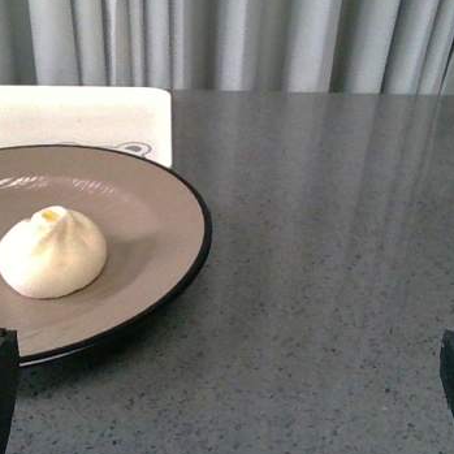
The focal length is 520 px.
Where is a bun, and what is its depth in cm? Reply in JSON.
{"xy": [50, 251], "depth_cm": 26.2}
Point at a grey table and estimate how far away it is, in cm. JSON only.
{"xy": [385, 302], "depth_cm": 31.7}
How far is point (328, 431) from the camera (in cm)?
23.4
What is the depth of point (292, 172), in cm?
48.5
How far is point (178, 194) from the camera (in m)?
0.330
